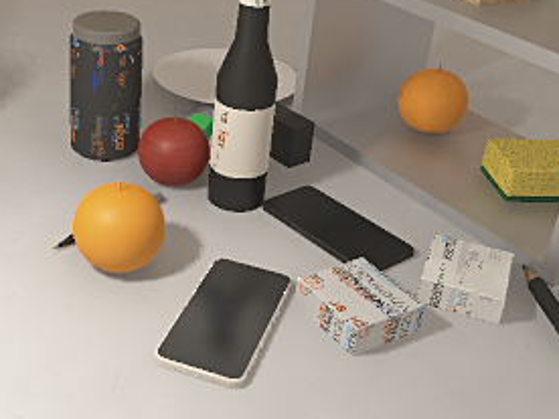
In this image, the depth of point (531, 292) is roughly 83 centimeters.
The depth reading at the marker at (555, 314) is 79 centimeters.
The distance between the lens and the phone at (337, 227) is 89 centimeters.
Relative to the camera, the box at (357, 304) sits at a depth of 75 centimeters.
